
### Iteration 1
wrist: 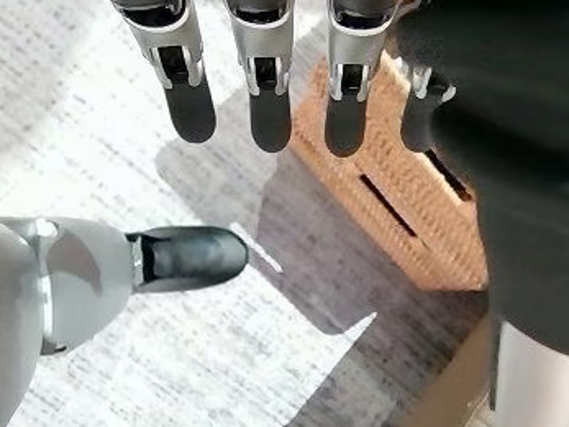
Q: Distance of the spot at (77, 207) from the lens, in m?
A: 0.539
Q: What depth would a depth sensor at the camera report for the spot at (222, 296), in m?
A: 0.563

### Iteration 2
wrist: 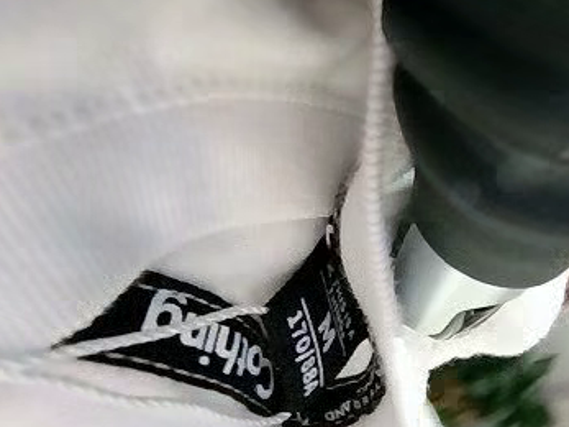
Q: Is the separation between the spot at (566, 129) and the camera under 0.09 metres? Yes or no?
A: Yes.
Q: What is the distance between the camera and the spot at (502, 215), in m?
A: 0.090
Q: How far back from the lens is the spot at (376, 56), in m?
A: 0.088
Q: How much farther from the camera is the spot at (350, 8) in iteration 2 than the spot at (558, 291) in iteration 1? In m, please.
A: 0.029
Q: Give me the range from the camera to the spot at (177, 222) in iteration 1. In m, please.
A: 0.564
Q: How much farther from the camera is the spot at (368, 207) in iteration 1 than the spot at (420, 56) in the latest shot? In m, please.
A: 0.492
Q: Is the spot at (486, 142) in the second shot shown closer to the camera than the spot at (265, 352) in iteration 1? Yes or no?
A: Yes.
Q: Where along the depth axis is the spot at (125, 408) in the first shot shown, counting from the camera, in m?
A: 0.521
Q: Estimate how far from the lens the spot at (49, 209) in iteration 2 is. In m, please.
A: 0.089
